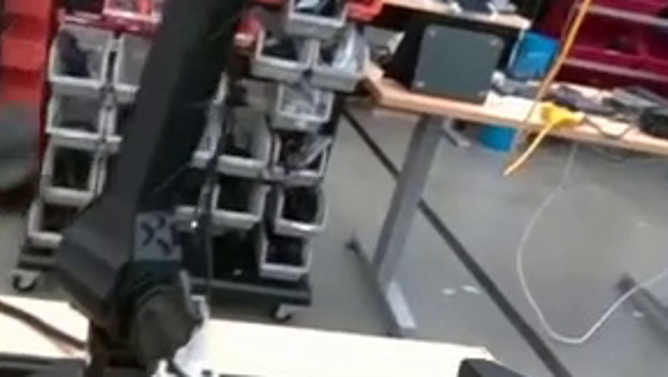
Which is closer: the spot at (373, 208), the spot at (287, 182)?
The spot at (287, 182).
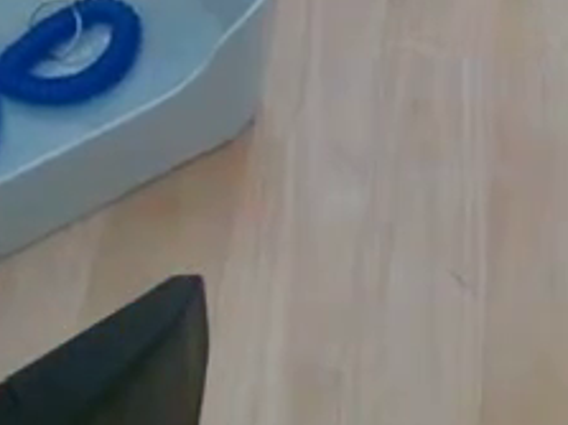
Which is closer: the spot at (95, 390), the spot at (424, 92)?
The spot at (95, 390).
